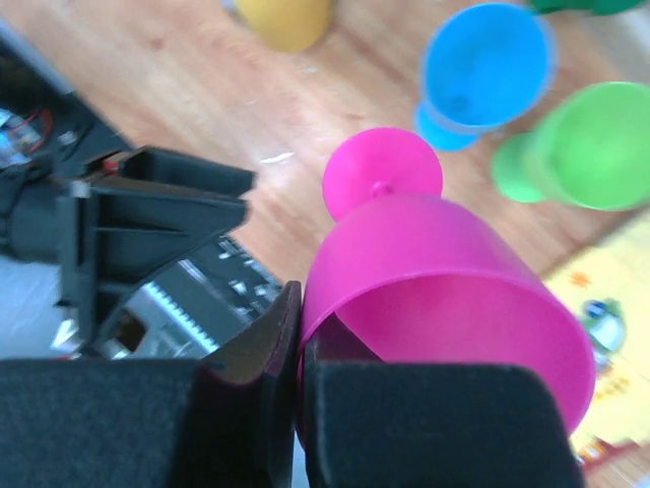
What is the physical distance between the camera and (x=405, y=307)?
17.0 centimetres

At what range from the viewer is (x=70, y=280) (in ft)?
0.731

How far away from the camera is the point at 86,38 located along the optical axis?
1.645 ft

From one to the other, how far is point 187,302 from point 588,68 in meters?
0.526

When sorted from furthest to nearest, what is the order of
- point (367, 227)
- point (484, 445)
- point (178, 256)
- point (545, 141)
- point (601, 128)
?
1. point (601, 128)
2. point (545, 141)
3. point (178, 256)
4. point (367, 227)
5. point (484, 445)

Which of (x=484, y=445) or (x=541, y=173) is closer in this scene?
(x=484, y=445)

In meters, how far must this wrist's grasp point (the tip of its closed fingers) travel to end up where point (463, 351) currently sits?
0.065

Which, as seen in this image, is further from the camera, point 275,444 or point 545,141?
point 545,141

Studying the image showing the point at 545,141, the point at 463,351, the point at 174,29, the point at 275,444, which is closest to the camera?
the point at 275,444

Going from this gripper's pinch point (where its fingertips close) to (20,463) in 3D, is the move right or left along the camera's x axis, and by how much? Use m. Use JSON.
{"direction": "left", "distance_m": 0.016}

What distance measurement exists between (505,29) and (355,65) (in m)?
0.192

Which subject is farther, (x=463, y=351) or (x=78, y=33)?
(x=78, y=33)

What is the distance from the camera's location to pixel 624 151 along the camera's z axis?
0.302 meters

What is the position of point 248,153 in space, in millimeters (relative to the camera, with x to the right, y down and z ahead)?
(-89, -106, 476)

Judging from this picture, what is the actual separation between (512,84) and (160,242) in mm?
292

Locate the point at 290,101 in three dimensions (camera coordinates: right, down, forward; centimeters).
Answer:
(-3.6, -16.4, 46.2)

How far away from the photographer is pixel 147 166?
0.860 feet

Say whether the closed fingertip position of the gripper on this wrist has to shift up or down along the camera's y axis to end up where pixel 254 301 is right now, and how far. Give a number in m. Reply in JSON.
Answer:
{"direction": "down", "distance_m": 0.055}

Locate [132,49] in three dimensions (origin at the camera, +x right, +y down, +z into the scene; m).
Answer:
(-0.238, -0.241, 0.491)

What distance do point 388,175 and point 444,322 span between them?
108mm

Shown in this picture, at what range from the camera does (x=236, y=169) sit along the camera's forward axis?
0.933 feet

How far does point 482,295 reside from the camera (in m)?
0.155

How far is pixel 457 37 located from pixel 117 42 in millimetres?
424

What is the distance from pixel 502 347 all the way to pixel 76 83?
0.585 m

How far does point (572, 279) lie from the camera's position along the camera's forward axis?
406mm

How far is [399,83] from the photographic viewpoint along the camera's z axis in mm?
439

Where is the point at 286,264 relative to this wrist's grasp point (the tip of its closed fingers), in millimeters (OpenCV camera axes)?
(-36, 9, 330)
